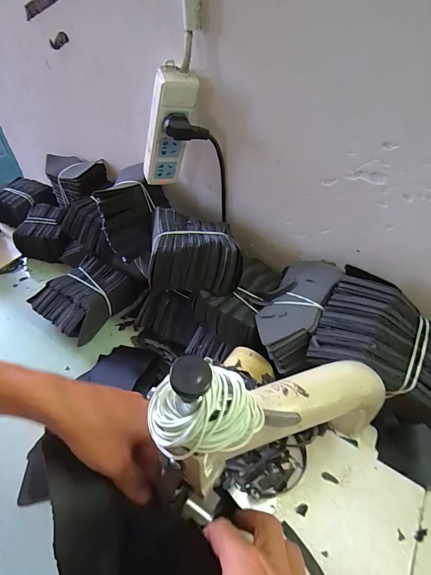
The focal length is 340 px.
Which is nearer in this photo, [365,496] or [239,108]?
[365,496]

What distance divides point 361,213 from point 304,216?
7.8 centimetres

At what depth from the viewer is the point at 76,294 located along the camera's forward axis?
0.59 metres

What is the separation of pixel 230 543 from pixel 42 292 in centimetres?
50.3

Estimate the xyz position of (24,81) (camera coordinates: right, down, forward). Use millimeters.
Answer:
(-429, -465, 684)

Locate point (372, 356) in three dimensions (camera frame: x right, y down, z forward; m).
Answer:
(0.164, 0.070, 0.382)

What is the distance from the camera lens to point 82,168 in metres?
0.67

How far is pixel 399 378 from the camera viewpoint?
38.7cm

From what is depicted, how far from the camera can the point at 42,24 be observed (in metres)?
0.52

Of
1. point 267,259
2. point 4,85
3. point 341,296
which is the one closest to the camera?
point 341,296

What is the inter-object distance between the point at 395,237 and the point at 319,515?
1.016 ft

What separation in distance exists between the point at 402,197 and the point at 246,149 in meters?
0.20

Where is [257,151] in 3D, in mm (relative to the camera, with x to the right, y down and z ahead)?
(58, -191, 459)

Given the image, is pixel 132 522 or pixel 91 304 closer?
pixel 132 522

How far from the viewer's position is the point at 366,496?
357 mm

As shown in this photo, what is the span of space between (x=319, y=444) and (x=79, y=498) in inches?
9.46

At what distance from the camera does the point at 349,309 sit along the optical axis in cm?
41.6

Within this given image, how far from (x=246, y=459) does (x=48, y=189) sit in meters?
0.76

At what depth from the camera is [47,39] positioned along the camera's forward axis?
0.54 metres

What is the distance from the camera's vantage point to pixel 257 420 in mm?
233

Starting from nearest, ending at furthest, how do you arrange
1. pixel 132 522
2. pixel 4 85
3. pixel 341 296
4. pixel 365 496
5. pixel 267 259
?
pixel 132 522, pixel 365 496, pixel 341 296, pixel 267 259, pixel 4 85

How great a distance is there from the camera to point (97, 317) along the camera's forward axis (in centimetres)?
60.0

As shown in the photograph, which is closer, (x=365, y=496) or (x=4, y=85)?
(x=365, y=496)
